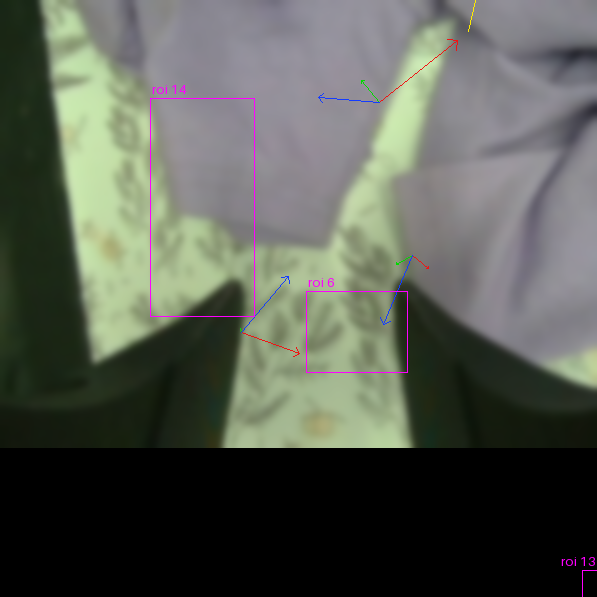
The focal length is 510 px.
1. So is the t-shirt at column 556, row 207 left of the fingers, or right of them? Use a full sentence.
To bring the tool in line with the t-shirt at column 556, row 207, nudge it right.
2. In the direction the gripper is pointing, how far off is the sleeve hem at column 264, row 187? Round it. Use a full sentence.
The remaining forward travel before the fingers are even with the sleeve hem at column 264, row 187 is 6cm.
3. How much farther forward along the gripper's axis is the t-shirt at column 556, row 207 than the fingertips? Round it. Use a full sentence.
For the fingertips to be even with the t-shirt at column 556, row 207, the arm must advance 5cm.
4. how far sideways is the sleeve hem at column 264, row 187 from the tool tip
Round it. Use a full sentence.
With respect to the gripper tips, the lateral displacement of the sleeve hem at column 264, row 187 is 2cm left.
